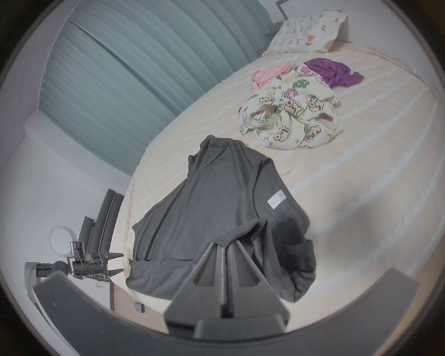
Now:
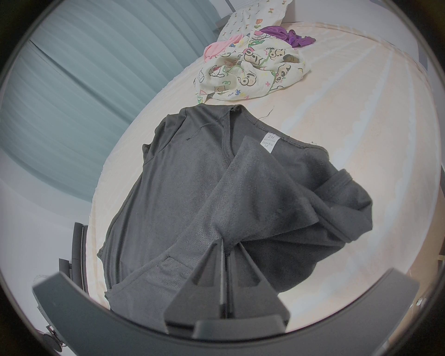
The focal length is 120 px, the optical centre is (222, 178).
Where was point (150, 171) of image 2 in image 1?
[193, 182]
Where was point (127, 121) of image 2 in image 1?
[173, 112]
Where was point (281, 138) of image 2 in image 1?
[287, 198]
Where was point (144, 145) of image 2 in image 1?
[190, 156]
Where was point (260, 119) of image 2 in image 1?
[280, 175]
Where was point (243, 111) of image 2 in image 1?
[270, 162]
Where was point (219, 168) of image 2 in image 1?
[241, 204]
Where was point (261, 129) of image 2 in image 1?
[278, 184]
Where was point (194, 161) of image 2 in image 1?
[226, 190]
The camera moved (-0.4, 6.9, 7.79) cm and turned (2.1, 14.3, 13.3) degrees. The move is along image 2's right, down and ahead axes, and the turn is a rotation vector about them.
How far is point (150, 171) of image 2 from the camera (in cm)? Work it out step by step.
Match in image 1: (193, 182)
Lens distortion: too large to triangulate
Depth by eye ≈ 23.8 cm
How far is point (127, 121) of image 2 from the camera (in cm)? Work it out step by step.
Match in image 1: (173, 112)
Lens distortion: too large to triangulate
Depth by eye ≈ 110.4 cm
